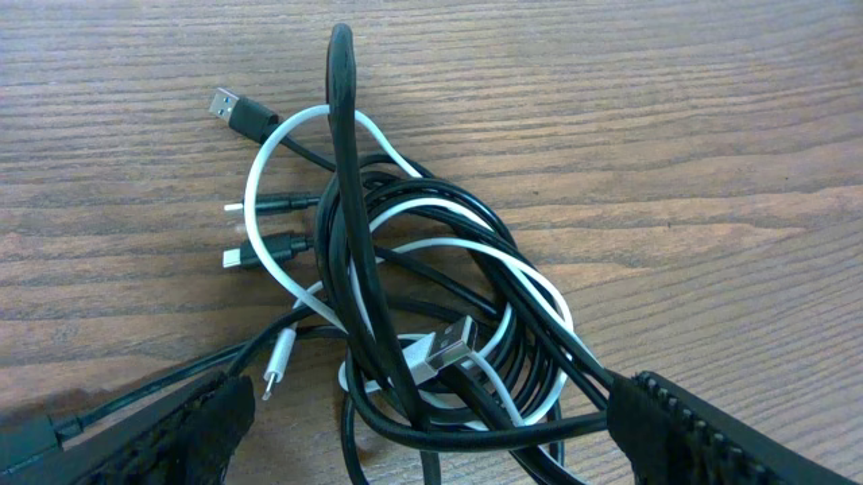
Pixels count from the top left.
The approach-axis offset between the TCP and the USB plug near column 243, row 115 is 12.1 centimetres.
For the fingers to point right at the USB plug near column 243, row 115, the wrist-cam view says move up.
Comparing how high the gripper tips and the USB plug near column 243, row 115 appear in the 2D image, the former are lower.
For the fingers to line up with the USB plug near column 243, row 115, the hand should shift 8.1 centimetres to the left.
